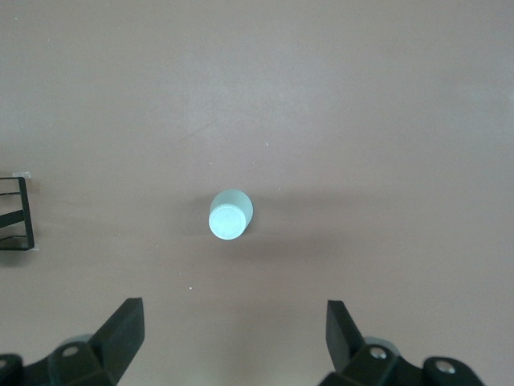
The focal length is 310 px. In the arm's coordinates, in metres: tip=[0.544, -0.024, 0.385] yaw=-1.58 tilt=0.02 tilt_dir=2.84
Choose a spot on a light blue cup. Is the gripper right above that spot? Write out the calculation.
Light blue cup: at (230, 215)
Spot straight below the gripper: (252, 197)
Gap right in the picture ≈ -0.031 m
Gap up in the picture ≈ -0.013 m
Picture right, in the arm's axes = (cos(yaw), sin(yaw)) = (cos(-1.58), sin(-1.58)) = (-0.009, -1.000)
Picture up, in the arm's axes = (-sin(yaw), cos(yaw)) = (1.000, -0.009)
Move = gap right × picture right + gap up × picture up = -0.031 × (-0.009, -1.000) + (-0.013) × (1.000, -0.009) = (-0.013, 0.031) m
Target = tip + move = (0.544, -0.024) + (-0.013, 0.031) = (0.531, 0.007) m
Distance to move = √((-0.013)² + 0.031²) = 0.034 m
Lined up (within 0.02 m)? 0.034 ≥ 0.02, so no
